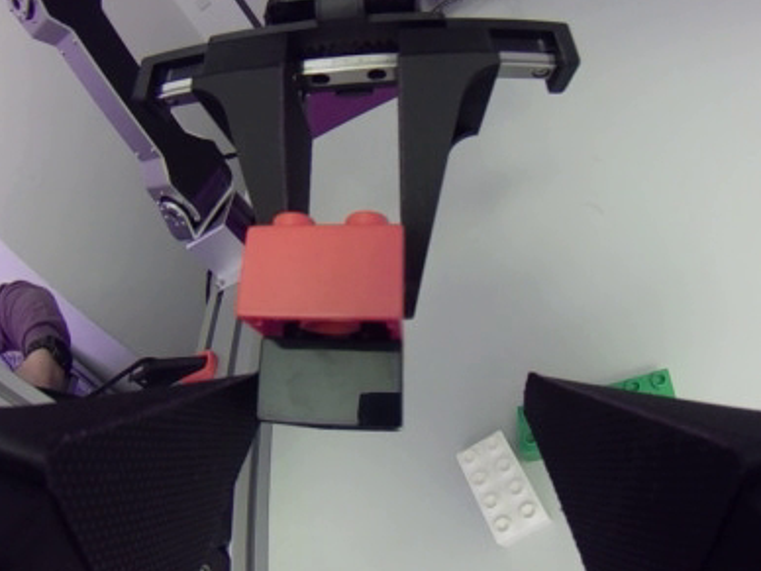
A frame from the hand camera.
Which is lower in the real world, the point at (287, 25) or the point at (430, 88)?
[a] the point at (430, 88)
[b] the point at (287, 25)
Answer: a
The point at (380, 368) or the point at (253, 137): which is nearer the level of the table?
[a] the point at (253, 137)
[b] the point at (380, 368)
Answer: b
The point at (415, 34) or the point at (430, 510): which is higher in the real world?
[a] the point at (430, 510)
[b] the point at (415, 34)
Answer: b
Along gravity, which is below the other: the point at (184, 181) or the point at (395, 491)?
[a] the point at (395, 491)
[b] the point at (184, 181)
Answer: a
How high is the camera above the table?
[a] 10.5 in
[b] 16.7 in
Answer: a
